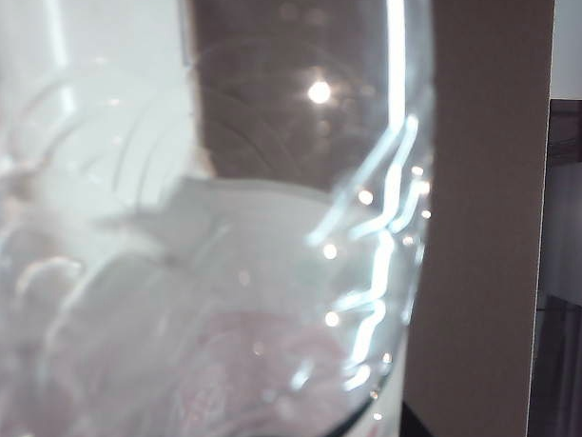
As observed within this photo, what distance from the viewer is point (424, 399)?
1.161ft

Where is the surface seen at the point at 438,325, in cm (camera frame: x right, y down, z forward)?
(11.9, 8.6, 35.0)

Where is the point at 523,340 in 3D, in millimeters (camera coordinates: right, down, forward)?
(189, 99, 353)

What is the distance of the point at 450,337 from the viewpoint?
351mm

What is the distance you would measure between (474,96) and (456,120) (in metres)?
0.022

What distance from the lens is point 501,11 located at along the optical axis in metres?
0.326

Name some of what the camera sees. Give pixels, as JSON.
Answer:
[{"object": "clear bottle", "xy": [220, 260]}]

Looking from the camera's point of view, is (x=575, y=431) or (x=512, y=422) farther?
(x=575, y=431)

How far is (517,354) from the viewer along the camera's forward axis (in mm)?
353

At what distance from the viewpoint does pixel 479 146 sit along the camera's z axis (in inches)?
13.35

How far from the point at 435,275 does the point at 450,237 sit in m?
0.033

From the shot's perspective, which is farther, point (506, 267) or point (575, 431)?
point (575, 431)

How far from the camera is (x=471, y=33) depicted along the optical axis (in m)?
0.329

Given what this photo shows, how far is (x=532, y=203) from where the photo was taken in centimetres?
34.2

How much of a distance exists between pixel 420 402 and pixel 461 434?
45mm

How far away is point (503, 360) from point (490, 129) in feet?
0.611

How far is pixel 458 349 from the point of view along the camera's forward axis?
352mm
